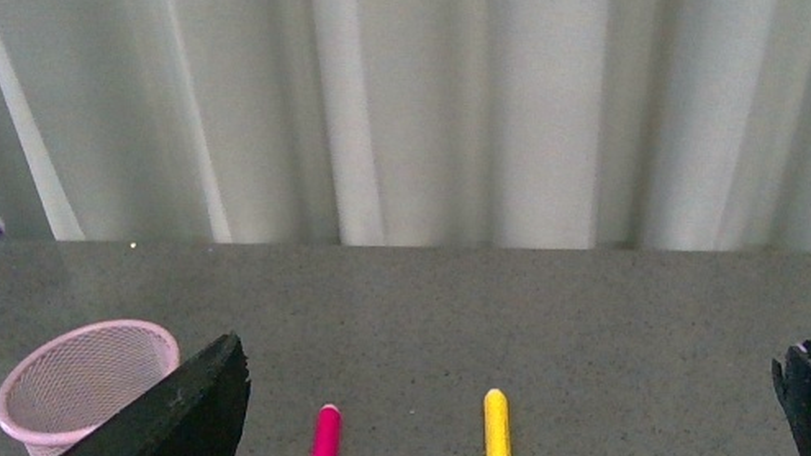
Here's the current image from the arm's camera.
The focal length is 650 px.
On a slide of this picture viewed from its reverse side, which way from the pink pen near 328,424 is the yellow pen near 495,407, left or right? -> left
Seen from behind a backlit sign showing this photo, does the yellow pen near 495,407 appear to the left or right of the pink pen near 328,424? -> left
